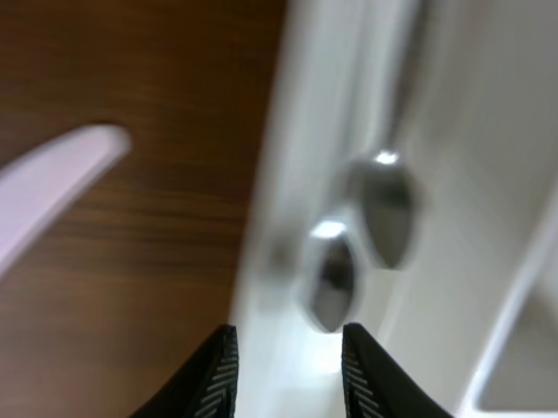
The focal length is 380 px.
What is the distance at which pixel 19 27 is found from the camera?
12.1 centimetres

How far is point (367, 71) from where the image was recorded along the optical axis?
140 mm

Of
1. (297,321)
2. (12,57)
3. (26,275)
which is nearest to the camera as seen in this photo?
(12,57)

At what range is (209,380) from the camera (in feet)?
0.222

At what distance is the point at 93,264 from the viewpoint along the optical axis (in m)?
0.150

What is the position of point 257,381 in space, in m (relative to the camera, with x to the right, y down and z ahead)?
(-0.010, 0.083, 0.181)

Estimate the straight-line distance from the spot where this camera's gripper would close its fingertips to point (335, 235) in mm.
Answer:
72

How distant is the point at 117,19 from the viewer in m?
0.124

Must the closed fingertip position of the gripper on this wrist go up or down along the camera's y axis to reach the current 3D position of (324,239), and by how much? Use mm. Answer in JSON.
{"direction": "up", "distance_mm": 21}

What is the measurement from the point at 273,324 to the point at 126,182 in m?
0.088

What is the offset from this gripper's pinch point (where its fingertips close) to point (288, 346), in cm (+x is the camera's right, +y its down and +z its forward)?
(0.2, 3.1, 8.1)

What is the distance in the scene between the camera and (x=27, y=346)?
0.157m

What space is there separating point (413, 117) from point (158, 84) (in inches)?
3.81

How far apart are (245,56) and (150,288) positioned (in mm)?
99

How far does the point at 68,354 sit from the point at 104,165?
85 mm

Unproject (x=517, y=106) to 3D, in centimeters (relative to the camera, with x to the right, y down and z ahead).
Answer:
(9.9, -4.3, 15.2)

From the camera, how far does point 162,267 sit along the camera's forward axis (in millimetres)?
155

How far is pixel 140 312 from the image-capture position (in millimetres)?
160

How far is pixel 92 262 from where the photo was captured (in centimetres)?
15.0

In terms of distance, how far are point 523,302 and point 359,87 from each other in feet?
0.468

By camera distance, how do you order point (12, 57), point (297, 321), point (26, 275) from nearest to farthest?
point (12, 57), point (26, 275), point (297, 321)

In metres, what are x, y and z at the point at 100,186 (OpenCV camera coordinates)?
(-0.066, -0.008, 0.142)

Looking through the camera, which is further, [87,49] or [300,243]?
[300,243]

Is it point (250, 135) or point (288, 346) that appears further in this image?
point (288, 346)

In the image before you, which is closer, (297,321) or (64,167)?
(64,167)

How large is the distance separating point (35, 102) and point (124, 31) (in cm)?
3.9

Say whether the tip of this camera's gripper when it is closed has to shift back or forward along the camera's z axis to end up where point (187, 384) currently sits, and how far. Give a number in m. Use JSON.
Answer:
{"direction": "back", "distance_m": 0.031}
